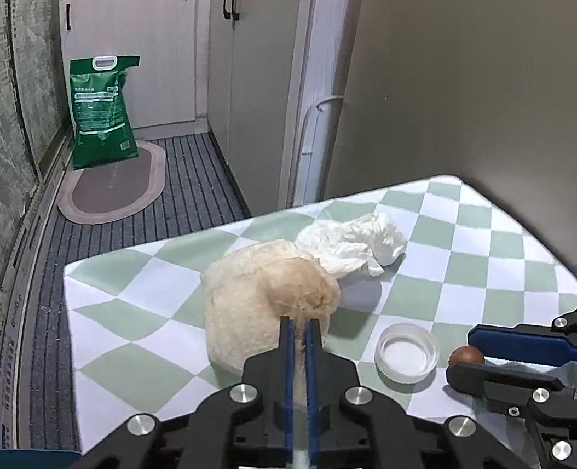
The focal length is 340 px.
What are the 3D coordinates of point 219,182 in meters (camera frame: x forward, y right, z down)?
(1.079, -0.227, -0.170)

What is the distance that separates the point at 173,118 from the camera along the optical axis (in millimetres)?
1280

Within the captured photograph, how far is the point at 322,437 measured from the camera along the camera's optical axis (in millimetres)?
68

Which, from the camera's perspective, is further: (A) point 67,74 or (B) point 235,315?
(A) point 67,74

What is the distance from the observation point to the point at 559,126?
0.609ft

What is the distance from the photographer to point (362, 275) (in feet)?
0.580

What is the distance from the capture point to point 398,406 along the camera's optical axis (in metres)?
0.072

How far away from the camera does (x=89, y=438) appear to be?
0.276ft

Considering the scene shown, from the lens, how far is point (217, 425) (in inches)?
2.63

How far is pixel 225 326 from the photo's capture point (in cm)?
13.3

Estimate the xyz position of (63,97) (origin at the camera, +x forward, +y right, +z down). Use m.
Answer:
(1.070, -0.927, -0.563)

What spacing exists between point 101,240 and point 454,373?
0.905m

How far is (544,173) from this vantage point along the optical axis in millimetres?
210

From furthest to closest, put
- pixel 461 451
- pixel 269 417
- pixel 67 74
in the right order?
1. pixel 67 74
2. pixel 269 417
3. pixel 461 451

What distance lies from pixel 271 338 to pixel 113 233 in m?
0.866

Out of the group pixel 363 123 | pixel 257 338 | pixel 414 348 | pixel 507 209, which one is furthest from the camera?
pixel 363 123

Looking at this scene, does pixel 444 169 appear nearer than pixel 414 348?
No

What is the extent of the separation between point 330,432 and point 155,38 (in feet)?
4.409

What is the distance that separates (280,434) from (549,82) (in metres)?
0.286

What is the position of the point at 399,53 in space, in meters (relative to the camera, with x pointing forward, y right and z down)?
(0.343, 0.130, -0.215)

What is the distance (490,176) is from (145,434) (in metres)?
0.315

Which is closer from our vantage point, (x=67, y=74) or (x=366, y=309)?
(x=366, y=309)

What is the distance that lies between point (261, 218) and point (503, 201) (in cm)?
21.6
